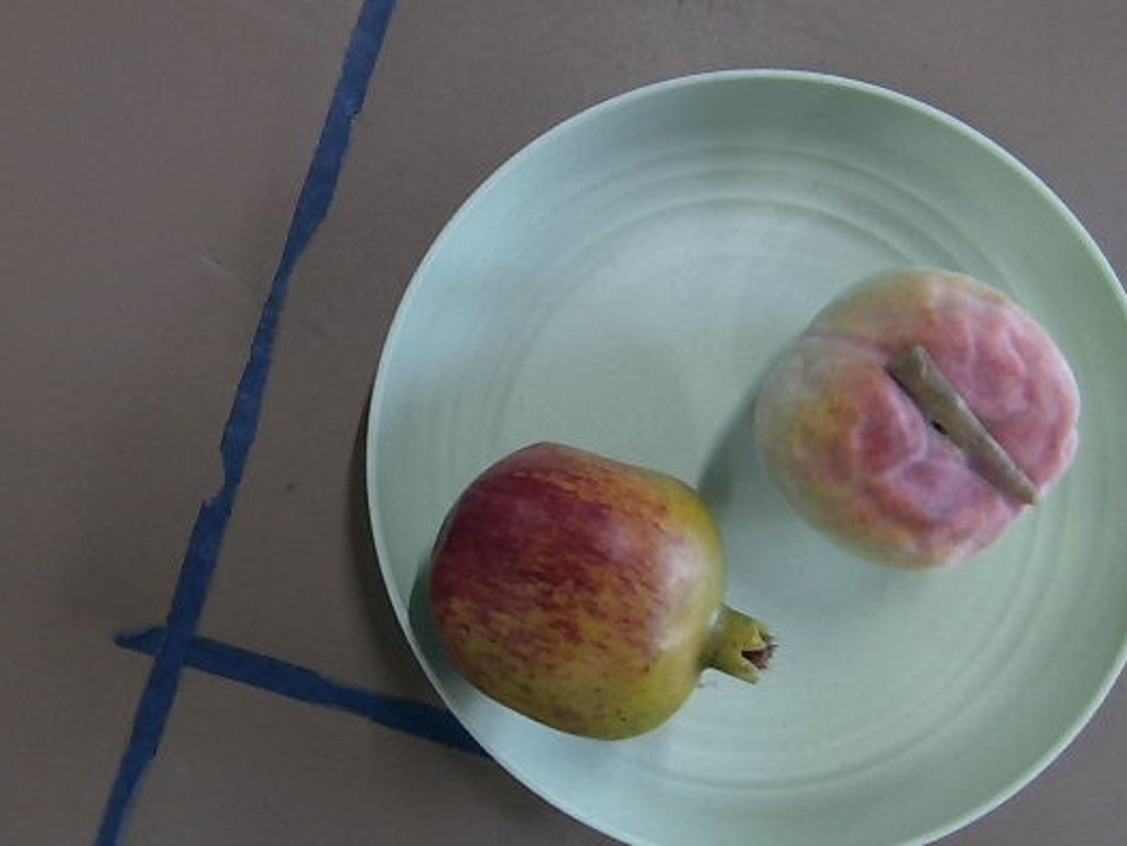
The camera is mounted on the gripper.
Prompt: Which way, right or left, should the robot turn its wrist to bring the peach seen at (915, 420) to the middle of the picture?
Response: right

Prompt: With the least rotation, the arm should get the peach off the edge of the image. Should the camera yaw right or left?
Response: left

